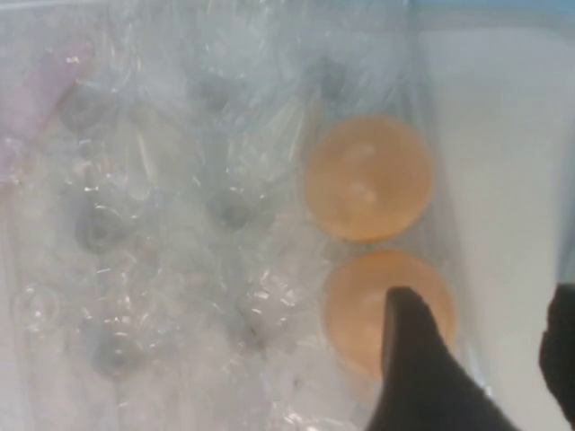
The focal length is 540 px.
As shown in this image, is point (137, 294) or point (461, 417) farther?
point (137, 294)

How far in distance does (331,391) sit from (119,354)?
8.0cm

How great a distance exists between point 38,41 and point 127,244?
90mm

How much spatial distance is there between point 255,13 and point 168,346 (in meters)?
0.140

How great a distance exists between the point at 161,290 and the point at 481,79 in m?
0.163

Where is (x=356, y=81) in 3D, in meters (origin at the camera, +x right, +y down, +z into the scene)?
(0.032, -0.059, 0.228)

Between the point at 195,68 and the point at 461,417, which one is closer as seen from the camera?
the point at 461,417

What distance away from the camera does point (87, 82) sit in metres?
0.218

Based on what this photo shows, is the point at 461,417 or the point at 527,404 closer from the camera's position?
the point at 461,417

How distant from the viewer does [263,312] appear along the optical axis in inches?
8.31

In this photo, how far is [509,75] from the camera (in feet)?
0.792

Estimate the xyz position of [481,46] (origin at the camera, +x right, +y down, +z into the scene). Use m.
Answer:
(0.088, -0.077, 0.241)

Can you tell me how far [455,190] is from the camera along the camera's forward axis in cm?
22.8

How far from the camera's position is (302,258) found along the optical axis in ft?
0.699

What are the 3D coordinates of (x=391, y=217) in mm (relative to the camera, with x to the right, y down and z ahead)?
(43, -2, 209)

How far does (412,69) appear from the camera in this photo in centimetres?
23.4

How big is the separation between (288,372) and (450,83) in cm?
13.9

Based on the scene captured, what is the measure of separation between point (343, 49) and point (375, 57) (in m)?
0.014

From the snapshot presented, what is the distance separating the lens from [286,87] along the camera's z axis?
0.732ft

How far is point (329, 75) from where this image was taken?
8.91 inches

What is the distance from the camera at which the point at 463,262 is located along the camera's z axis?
0.735 feet
